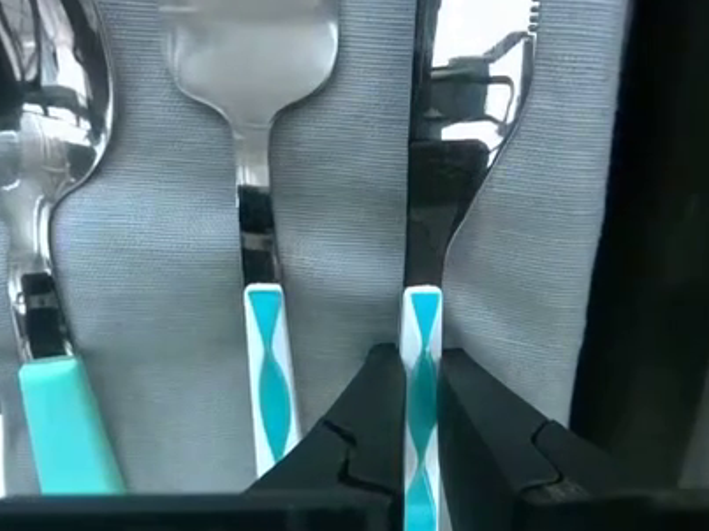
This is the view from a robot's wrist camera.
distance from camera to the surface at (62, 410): 108 mm.
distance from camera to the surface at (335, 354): 109 mm.
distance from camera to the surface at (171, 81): 95 mm.
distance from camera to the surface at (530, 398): 109 mm.
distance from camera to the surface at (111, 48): 94 mm.
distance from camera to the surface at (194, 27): 91 mm.
